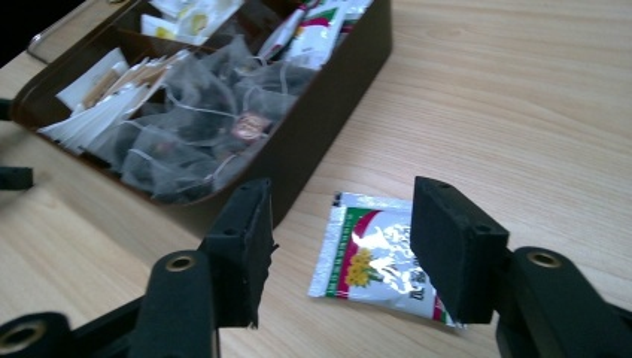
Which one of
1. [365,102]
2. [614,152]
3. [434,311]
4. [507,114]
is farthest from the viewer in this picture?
[365,102]

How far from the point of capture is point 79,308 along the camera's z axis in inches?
8.72

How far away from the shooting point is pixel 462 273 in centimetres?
7.3

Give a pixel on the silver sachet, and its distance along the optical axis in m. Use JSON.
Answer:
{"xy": [373, 258], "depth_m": 0.184}

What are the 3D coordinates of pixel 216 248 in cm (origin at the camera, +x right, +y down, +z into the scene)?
(-2.1, 1.5, 7.0)

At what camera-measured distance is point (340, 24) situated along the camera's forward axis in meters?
0.238

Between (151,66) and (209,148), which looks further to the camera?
(151,66)

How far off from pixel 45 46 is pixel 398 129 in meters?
0.514

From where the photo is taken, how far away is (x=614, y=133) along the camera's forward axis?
0.655 ft

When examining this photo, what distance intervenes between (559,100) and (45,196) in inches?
16.73

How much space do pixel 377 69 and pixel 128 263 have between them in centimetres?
24.3

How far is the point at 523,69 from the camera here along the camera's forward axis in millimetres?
243

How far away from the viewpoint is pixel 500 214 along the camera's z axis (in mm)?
190

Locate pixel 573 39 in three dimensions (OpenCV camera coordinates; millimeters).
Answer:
(198, -107, 247)

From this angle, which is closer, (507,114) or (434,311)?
(434,311)

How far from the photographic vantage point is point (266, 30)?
0.321 metres

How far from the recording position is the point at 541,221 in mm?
182

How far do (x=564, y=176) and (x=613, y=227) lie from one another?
0.036m
